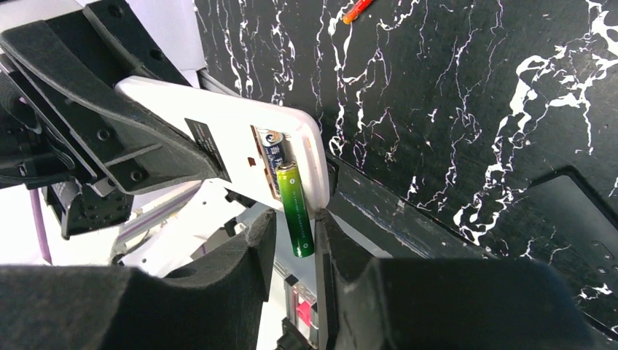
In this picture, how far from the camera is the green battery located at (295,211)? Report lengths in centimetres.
About 13.6 centimetres.
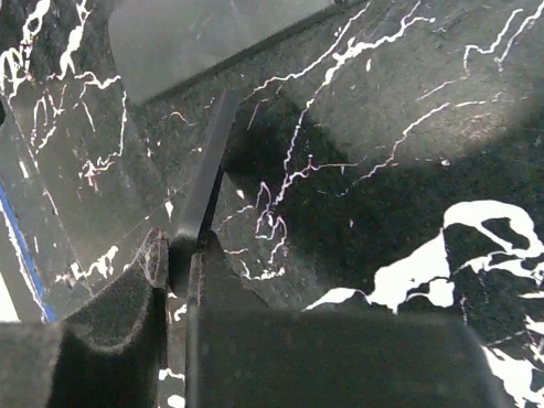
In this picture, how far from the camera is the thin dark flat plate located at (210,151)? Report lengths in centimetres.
About 14.2 centimetres.
